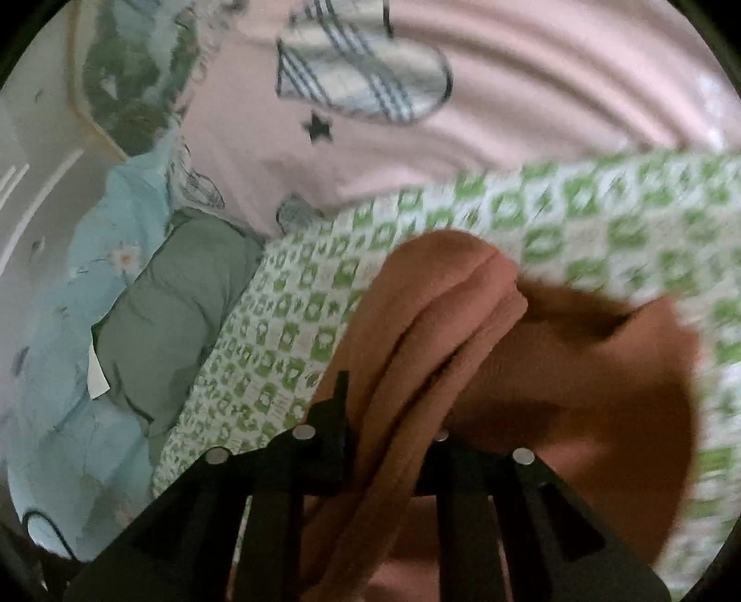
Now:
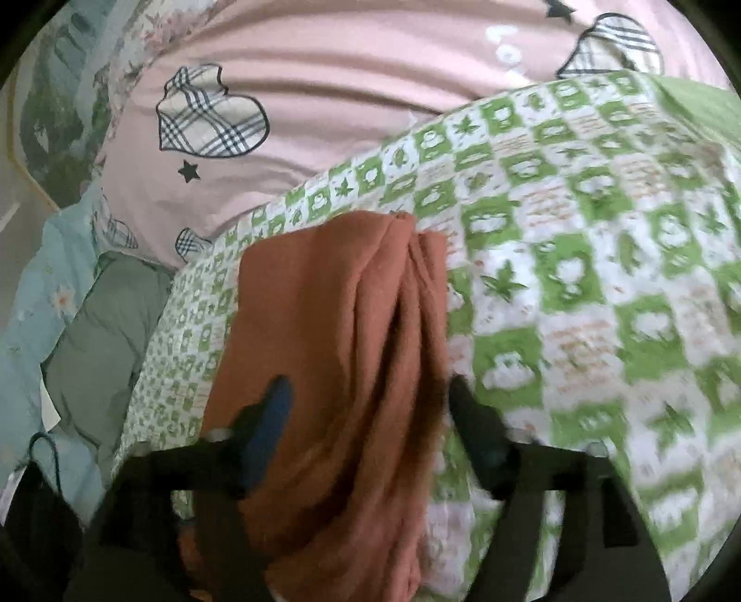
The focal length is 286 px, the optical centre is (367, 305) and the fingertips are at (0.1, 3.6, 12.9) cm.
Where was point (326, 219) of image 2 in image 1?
[523, 237]
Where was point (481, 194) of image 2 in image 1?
[720, 291]
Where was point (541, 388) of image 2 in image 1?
out of view
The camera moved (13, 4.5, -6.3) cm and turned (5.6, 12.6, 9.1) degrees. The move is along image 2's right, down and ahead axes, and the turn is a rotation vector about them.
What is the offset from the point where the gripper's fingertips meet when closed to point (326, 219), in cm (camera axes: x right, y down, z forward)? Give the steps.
Same point in image 1: (523, 237)
Lens distortion: too large to triangulate
Estimated depth ≈ 32.9 cm
Right of the camera ≈ -4.9 cm
Down from the camera ≈ -10.4 cm
Offset = (right, down, depth) - fingertips = (-4.9, -10.4, 32.9) - (0.1, 3.6, 12.9) = (-5.0, -14.0, 20.0) cm
Between the fingers? no
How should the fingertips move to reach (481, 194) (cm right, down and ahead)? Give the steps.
Same point in image 1: (720, 291)
Lens distortion: too large to triangulate
Estimated depth ≈ 18.5 cm
Right of the camera ≈ 8.4 cm
Down from the camera ≈ -8.1 cm
Offset = (right, down, depth) - fingertips = (8.4, -8.1, 18.5) - (0.1, 3.6, 12.9) = (8.3, -11.7, 5.6) cm
Between the fingers? no
